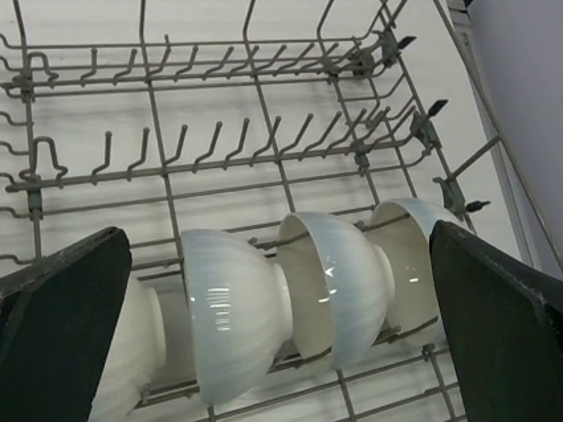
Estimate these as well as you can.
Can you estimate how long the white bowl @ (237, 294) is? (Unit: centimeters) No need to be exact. It comes to about 10 cm.
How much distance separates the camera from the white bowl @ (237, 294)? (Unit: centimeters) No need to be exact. The depth is 32 cm.
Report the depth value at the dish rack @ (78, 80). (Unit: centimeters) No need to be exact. Approximately 51 cm.
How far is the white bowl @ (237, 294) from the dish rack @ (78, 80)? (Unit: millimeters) roughly 306 mm
